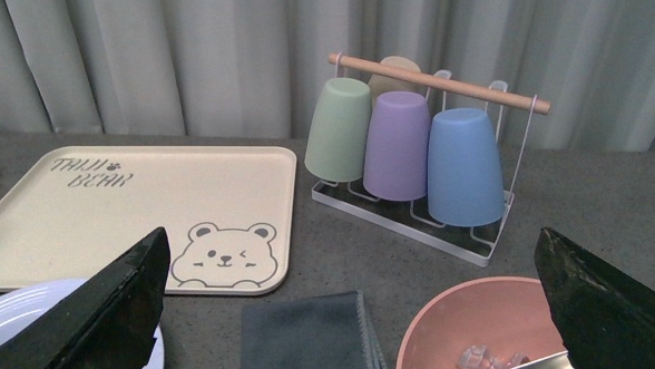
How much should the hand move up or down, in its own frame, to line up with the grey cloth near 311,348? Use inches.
down: 10.9

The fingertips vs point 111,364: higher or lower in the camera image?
higher

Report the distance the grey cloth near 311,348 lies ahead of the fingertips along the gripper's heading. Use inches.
6.4

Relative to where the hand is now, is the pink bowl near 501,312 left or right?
right

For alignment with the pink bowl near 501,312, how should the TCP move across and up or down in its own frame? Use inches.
right: 5.6, down: 8.6

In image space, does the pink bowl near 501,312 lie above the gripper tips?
no

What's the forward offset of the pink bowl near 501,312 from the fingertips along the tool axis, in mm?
153

